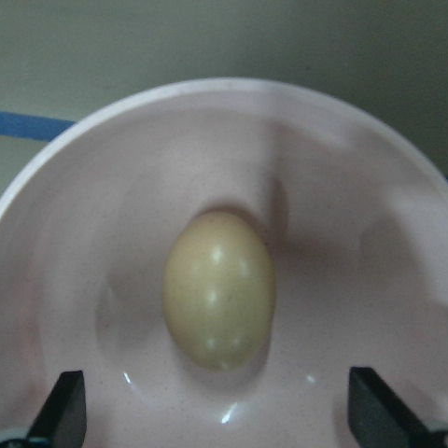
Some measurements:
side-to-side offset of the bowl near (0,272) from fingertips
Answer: left by 66 mm
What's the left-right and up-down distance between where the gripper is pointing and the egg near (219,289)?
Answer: right by 2 mm, up by 36 mm
